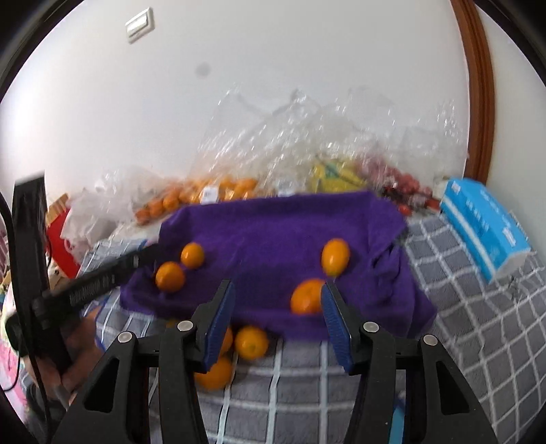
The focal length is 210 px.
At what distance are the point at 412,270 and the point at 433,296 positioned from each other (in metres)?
0.04

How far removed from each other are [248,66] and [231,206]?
0.970ft

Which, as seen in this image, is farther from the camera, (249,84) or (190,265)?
(249,84)

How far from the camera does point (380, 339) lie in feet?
0.21

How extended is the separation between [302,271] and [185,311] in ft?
0.46

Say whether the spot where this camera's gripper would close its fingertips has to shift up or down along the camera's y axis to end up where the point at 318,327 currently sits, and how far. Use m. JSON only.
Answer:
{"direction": "down", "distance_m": 0.046}

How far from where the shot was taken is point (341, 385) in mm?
138

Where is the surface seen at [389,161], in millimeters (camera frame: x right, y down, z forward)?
(205, -129, 329)

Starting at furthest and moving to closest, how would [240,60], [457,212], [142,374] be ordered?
[240,60] > [457,212] > [142,374]

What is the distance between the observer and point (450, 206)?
0.772 ft

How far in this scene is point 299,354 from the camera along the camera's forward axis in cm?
17.1

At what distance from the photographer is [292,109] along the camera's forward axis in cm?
36.4

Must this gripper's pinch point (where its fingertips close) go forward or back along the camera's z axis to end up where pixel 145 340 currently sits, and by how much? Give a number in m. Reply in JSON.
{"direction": "back", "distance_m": 0.064}

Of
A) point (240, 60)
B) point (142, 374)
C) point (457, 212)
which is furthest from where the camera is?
point (240, 60)

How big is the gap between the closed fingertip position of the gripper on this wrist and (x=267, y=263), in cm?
13.9

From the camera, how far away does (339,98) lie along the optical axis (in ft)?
1.16

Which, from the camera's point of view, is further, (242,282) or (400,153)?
(400,153)

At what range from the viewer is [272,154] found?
0.38 metres

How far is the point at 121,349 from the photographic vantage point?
5.3 centimetres

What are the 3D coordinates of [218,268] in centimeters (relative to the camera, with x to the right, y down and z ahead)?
(-7.9, 4.9, 27.3)

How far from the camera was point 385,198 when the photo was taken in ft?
1.00

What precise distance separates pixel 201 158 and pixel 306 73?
0.28 meters

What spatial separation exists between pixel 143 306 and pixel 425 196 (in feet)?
1.50

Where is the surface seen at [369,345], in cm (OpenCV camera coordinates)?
(3.5, 4.3, 6.7)

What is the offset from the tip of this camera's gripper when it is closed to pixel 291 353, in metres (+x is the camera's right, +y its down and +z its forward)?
(0.012, 0.076, 0.045)

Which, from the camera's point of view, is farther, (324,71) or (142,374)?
(324,71)

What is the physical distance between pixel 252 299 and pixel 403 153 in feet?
1.18
